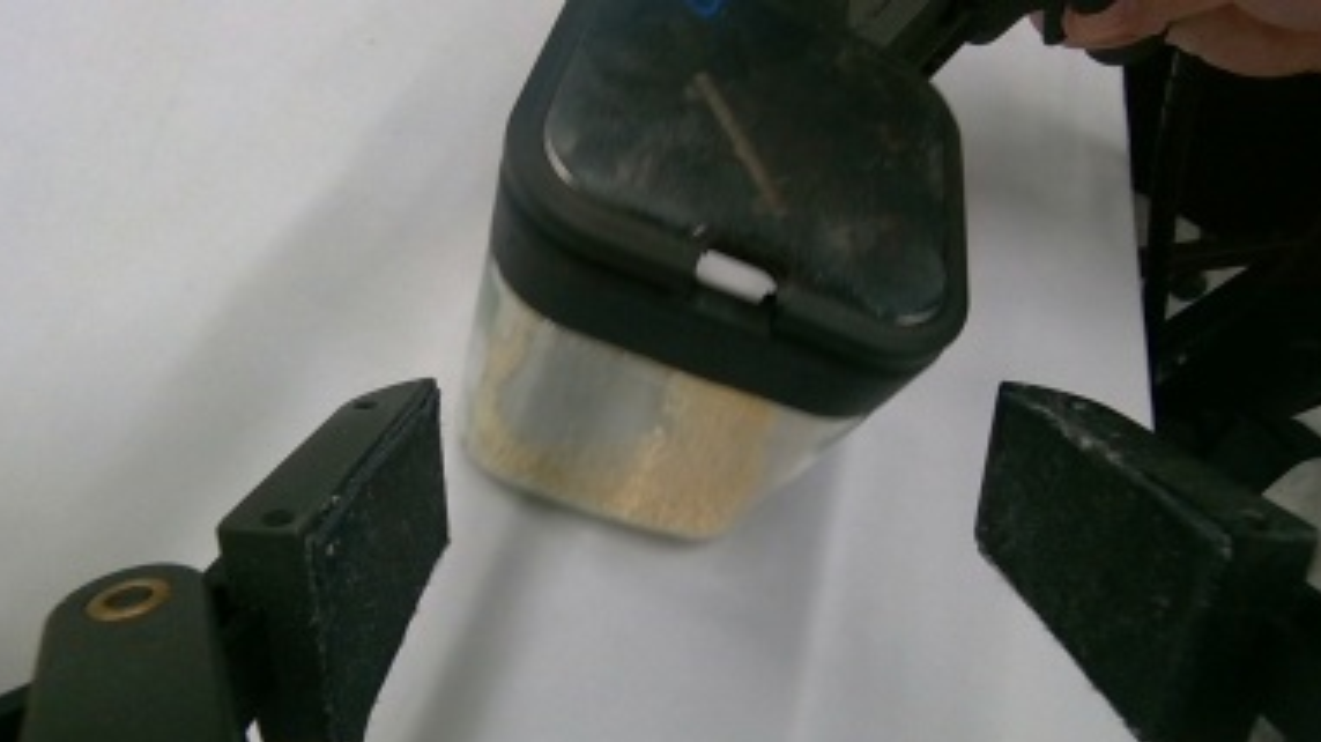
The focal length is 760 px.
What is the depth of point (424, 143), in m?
0.21
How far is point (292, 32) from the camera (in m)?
0.22
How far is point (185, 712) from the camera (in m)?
0.05
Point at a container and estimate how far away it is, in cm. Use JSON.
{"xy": [722, 292], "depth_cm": 10.6}
